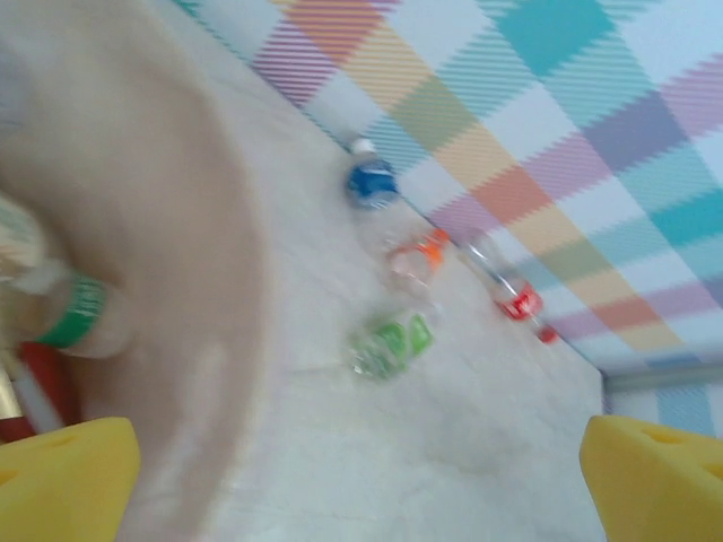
forward gap from fingertips along the tool axis to the green lime label at (84, 309) = 124 millimetres
sideways alignment to the green lime label at (84, 309) = 137 millimetres left
